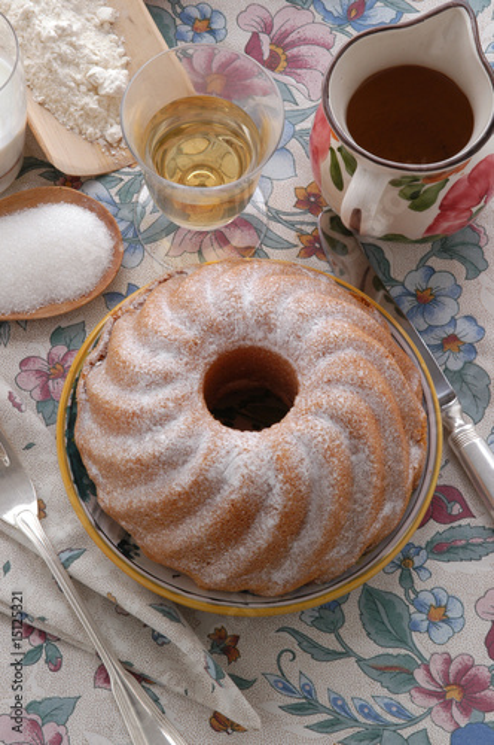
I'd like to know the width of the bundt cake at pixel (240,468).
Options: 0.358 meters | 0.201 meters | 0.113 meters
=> 0.201 meters
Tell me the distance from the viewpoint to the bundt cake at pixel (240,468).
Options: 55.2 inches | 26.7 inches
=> 26.7 inches
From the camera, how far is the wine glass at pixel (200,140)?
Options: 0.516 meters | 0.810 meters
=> 0.810 meters
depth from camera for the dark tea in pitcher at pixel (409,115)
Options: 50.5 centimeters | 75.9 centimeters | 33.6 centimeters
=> 75.9 centimeters
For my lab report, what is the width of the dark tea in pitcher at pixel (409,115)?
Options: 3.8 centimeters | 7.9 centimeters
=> 7.9 centimeters
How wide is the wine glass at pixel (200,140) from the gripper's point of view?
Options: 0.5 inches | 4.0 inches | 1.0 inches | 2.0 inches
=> 4.0 inches
